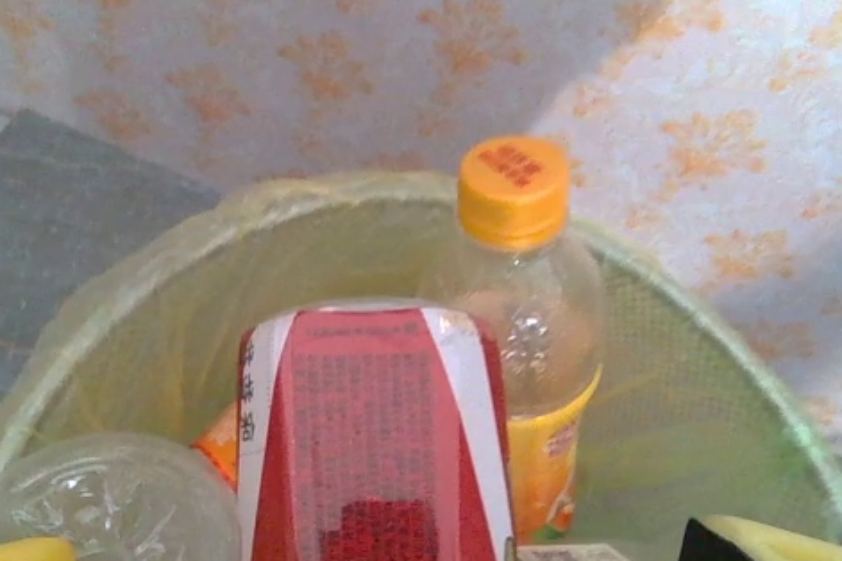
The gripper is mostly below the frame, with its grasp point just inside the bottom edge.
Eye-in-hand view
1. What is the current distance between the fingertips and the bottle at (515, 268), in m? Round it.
0.12
